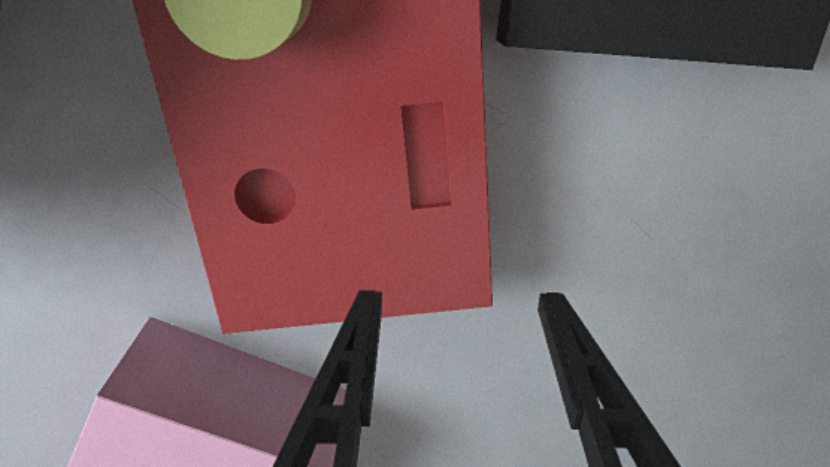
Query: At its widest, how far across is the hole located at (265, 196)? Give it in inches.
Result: 0.8
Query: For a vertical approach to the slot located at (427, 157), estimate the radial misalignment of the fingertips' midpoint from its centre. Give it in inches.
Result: 0.8
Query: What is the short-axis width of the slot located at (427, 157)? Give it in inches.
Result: 0.6
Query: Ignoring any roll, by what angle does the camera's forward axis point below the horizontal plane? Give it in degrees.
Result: 63
